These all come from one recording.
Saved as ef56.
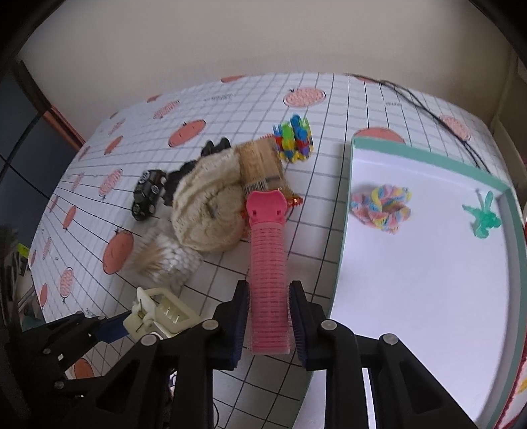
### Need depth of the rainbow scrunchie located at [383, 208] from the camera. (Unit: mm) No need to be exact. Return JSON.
{"result_mm": 139}

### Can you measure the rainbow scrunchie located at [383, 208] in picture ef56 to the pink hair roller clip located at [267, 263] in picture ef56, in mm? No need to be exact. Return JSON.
{"result_mm": 99}

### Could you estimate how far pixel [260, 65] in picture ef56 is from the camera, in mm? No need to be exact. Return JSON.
{"result_mm": 412}

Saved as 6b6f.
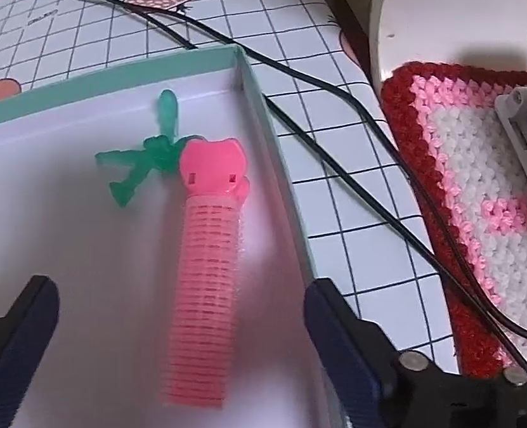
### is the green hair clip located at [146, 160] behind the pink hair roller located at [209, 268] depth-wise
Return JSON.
{"result": true}

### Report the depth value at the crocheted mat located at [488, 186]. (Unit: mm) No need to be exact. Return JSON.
{"result_mm": 194}

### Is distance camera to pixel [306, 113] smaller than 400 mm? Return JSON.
{"result": true}

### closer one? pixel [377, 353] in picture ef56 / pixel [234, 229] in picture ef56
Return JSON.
{"result": "pixel [377, 353] in picture ef56"}

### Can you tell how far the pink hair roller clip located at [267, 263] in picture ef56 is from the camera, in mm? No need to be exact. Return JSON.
{"result_mm": 120}

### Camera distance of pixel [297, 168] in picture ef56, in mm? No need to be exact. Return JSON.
{"result_mm": 212}

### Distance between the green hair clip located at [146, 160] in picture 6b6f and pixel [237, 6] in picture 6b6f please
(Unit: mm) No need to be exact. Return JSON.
{"result_mm": 153}

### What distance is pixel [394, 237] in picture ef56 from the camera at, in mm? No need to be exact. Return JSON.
{"result_mm": 149}

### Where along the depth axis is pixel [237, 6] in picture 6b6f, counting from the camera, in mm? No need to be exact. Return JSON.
{"result_mm": 257}

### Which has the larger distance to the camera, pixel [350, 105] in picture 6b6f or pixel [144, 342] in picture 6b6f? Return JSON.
{"result": "pixel [350, 105] in picture 6b6f"}

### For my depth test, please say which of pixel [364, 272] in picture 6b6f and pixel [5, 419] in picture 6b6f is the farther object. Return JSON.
{"result": "pixel [364, 272] in picture 6b6f"}

